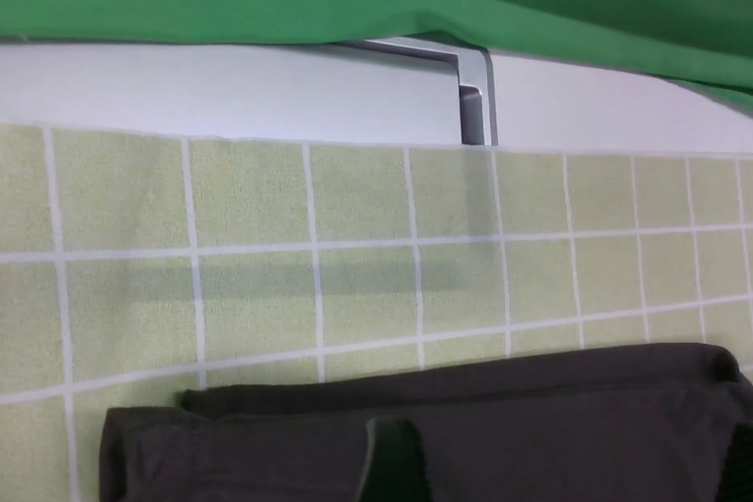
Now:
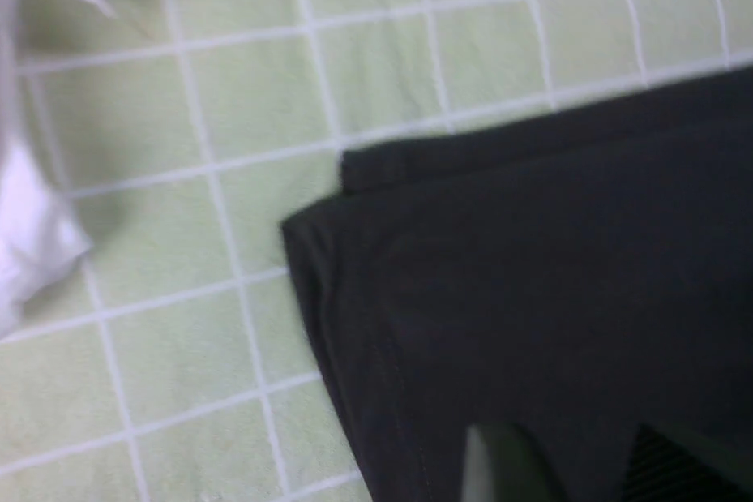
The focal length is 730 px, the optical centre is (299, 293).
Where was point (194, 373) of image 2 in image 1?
out of view
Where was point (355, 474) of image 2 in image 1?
out of view
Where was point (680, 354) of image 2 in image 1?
out of view
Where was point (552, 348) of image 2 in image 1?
out of view
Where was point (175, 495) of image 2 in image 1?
out of view
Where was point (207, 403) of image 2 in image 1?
out of view
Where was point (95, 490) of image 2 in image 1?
out of view
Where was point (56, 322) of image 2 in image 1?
out of view
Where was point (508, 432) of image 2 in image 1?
on the gripper
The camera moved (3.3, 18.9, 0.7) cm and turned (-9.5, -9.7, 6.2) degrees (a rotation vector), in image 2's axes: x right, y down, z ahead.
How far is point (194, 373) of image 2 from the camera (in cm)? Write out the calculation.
In image 1: out of view, so can't triangulate
Depth: about 24.5 cm
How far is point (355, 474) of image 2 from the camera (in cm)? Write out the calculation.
In image 1: out of view, so can't triangulate
Depth: about 26.8 cm
